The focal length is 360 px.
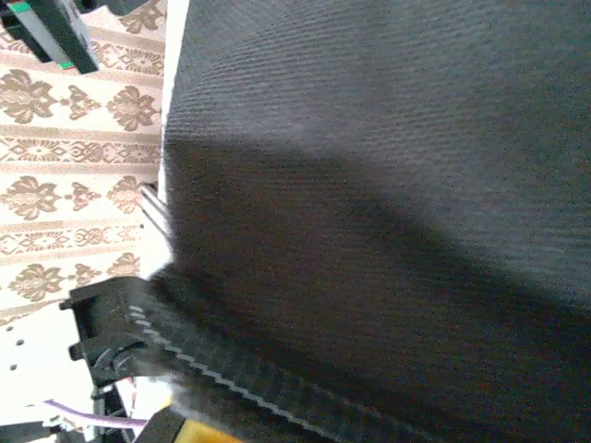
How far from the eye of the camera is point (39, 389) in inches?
10.30

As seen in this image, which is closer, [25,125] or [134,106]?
[25,125]

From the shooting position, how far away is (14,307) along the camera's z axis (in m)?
0.559

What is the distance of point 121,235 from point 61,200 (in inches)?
4.36

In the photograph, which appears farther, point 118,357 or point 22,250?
point 22,250

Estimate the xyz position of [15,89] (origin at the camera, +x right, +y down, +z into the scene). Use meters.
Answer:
(-0.367, -0.170, 0.462)

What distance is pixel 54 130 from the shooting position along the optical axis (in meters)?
0.504

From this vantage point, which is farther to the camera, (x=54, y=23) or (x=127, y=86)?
(x=127, y=86)

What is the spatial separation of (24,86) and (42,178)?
0.414ft

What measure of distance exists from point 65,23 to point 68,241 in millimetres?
532

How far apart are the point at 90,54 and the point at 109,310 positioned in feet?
0.725

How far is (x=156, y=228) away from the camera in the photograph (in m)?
0.571

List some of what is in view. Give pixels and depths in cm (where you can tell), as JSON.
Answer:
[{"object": "wallpapered wall", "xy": [74, 138], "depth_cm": 52.3}, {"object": "zipper", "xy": [231, 380]}]

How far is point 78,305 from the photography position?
29.9 centimetres

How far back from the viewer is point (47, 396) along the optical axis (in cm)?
26.9

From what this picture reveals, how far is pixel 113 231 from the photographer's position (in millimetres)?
611

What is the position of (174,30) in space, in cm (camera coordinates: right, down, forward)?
(-15.9, -24.3, 45.6)

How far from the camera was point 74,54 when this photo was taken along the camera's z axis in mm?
147
